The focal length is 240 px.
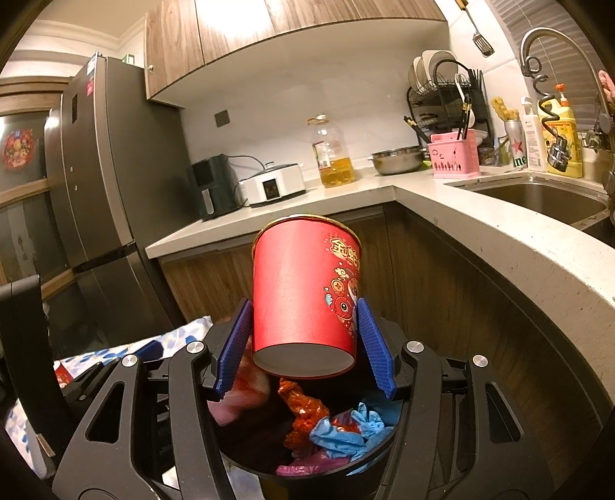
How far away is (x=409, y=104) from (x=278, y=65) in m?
0.737

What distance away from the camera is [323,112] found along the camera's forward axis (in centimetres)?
109.8

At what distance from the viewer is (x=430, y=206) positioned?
0.373 m

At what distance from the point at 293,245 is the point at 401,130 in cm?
124.7

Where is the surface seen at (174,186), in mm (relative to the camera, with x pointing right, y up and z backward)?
(-691, 311, -1083)

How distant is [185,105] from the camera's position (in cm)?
111.7

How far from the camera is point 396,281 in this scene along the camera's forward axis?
2.480 ft

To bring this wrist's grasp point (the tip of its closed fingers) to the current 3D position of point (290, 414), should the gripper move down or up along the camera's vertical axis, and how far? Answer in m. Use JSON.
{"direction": "down", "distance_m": 0.247}

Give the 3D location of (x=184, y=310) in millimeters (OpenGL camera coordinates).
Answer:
(-539, -298, -926)

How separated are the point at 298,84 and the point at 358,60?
1.226 feet

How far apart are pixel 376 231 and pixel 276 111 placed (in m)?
0.879

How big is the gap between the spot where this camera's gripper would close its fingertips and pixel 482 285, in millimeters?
294

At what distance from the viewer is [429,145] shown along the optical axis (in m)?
0.585

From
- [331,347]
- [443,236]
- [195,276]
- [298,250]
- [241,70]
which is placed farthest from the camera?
[241,70]

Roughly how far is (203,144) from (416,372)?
4.798ft

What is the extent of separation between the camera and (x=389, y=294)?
0.778 m

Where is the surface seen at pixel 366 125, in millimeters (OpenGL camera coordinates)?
(330, 629, -1093)

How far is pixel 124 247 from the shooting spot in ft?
2.356

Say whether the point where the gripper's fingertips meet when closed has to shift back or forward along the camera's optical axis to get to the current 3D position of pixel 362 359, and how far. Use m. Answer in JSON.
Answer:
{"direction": "forward", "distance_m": 0.171}

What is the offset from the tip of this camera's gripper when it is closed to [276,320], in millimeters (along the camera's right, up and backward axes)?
(-13, 3, 30)

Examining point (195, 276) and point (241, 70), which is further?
point (241, 70)

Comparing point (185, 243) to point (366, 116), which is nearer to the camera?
point (185, 243)

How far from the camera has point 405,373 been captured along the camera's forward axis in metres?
0.066

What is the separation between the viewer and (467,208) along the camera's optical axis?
26.6cm

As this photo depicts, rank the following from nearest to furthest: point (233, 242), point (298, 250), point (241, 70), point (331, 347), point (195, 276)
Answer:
point (331, 347) → point (298, 250) → point (233, 242) → point (195, 276) → point (241, 70)

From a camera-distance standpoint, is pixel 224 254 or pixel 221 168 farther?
pixel 221 168

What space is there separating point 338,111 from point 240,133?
1.804 ft
